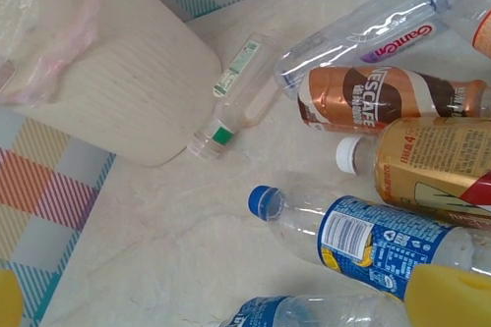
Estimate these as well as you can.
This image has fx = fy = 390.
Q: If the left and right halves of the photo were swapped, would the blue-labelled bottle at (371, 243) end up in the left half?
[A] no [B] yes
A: [B]
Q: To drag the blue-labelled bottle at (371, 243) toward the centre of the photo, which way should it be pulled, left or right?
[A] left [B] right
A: [A]
